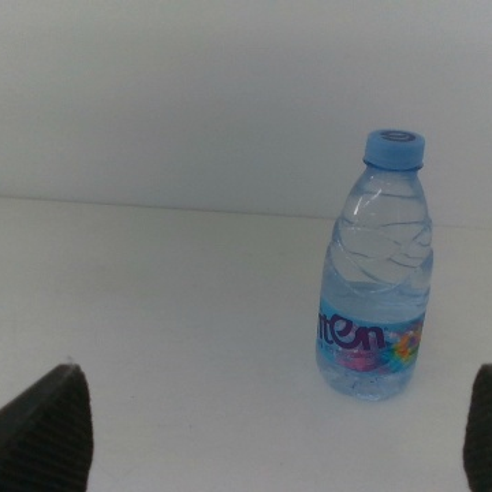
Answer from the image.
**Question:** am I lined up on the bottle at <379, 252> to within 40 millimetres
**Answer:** No.

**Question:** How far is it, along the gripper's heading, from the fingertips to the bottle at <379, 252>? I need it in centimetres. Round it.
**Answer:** The bottle at <379, 252>: 22 centimetres.

